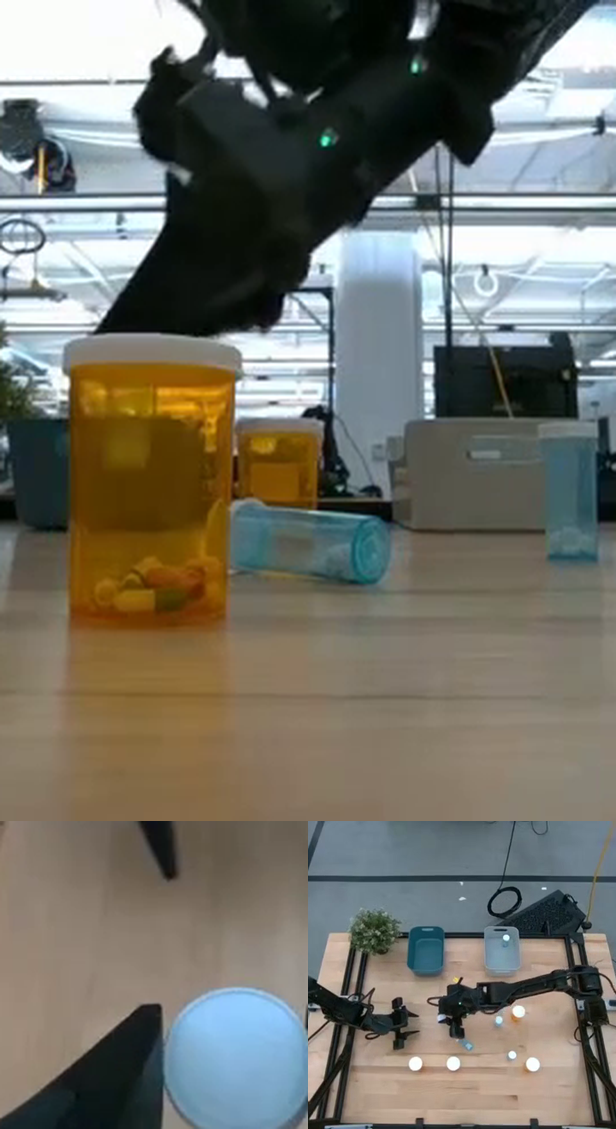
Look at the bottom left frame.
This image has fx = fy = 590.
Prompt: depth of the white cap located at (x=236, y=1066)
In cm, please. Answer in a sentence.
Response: Relative to the camera, the white cap located at (x=236, y=1066) sits at a depth of 9.9 cm.

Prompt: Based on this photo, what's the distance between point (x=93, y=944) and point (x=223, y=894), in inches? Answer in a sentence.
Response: The segment joining point (x=93, y=944) and point (x=223, y=894) has a length of 2.1 in.

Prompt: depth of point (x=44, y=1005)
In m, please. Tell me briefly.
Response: Point (x=44, y=1005) sits 0.213 m from the camera.

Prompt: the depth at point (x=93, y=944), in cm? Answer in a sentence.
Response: Relative to the camera, point (x=93, y=944) sits at a depth of 22.0 cm.

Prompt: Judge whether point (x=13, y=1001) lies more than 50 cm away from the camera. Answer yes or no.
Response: No

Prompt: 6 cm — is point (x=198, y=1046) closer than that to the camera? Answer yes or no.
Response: No

